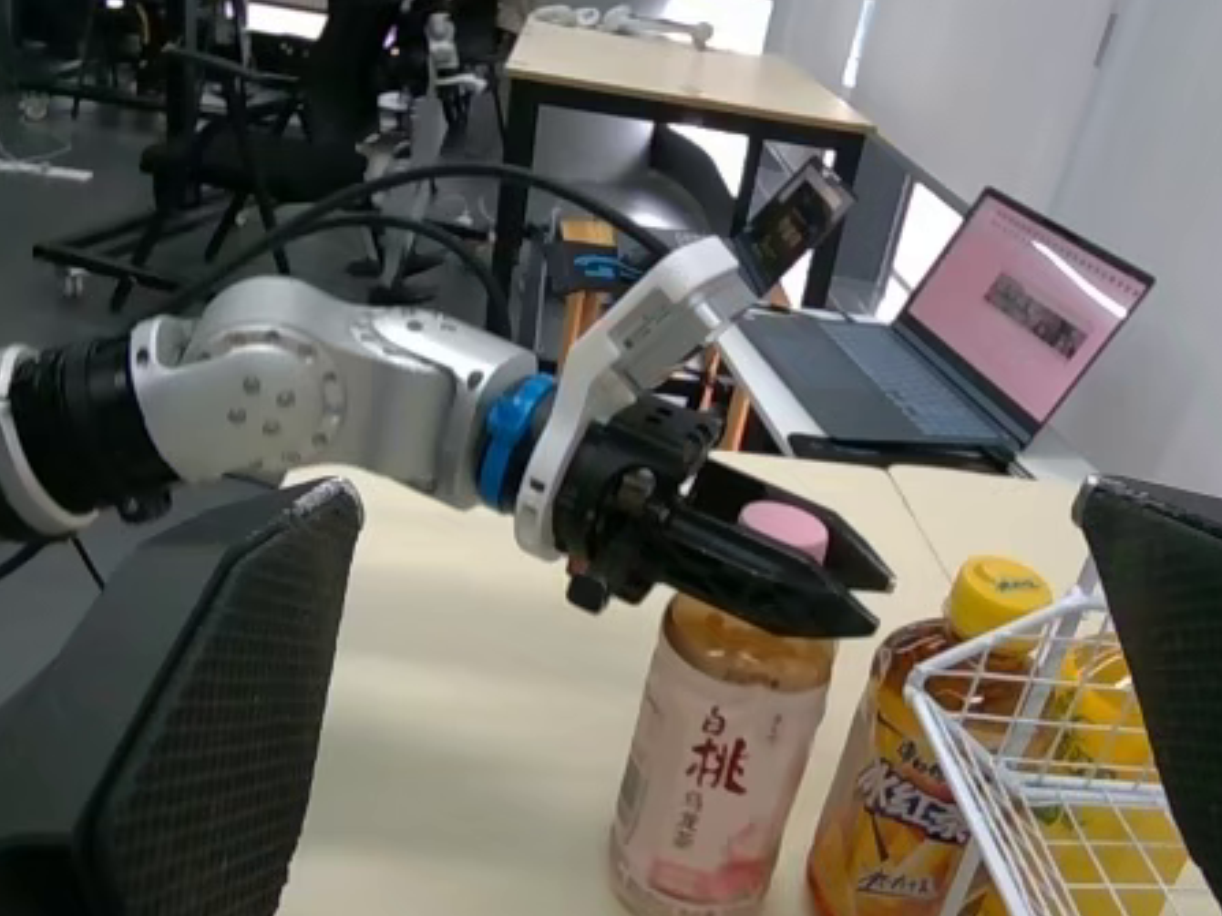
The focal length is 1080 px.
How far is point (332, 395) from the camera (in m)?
0.36
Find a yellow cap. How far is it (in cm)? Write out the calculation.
Position in the image: (996, 591)
Endpoints: (950, 608), (1033, 572)
Size in the image = sqrt((1033 - 950)^2 + (608 - 572)^2) = 90 px
True size: about 3.0 cm
Depth = focal length * true size / size in the image = 1080 * 3.0 / 90 = 36.0 cm
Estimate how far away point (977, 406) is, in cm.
112.4
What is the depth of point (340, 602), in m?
0.10
